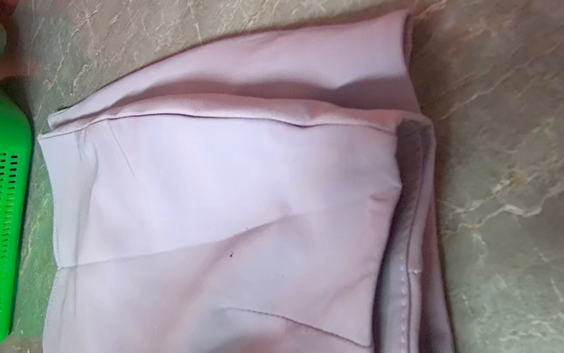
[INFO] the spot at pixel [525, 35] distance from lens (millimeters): 132
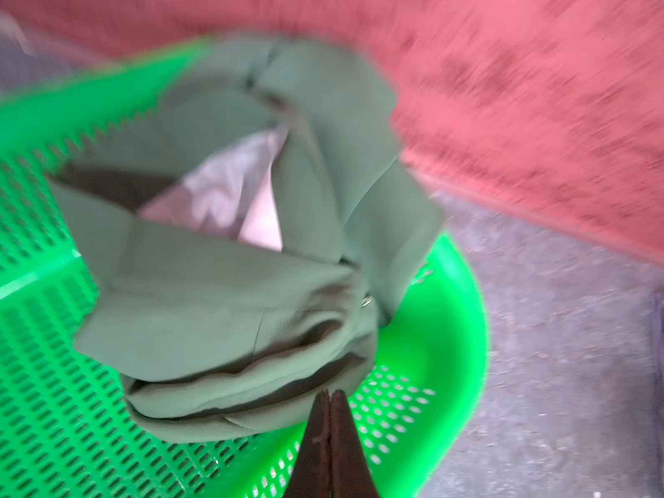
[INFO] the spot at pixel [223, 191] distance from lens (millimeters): 180
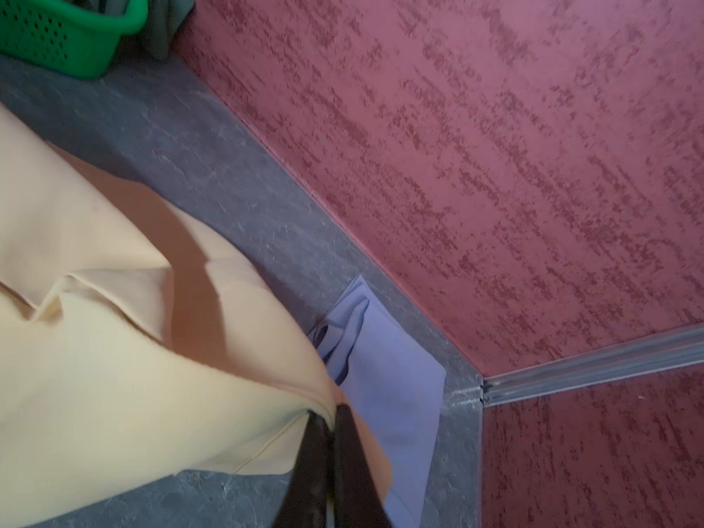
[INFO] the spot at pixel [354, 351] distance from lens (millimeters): 370
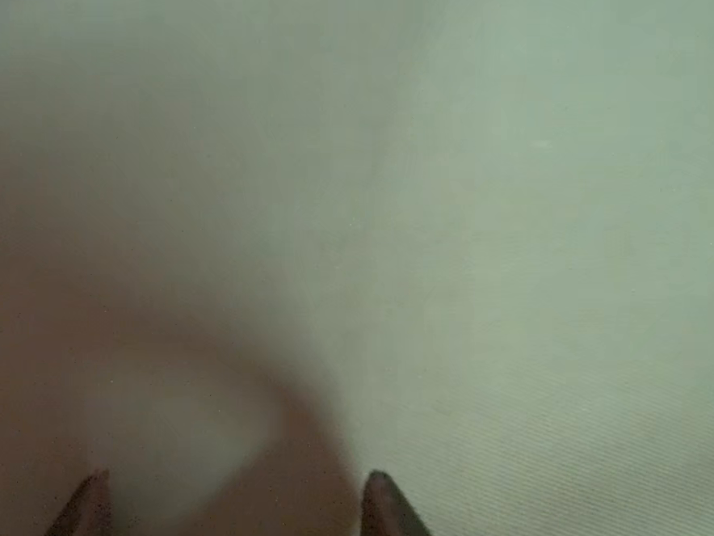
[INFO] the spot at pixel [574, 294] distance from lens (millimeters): 113
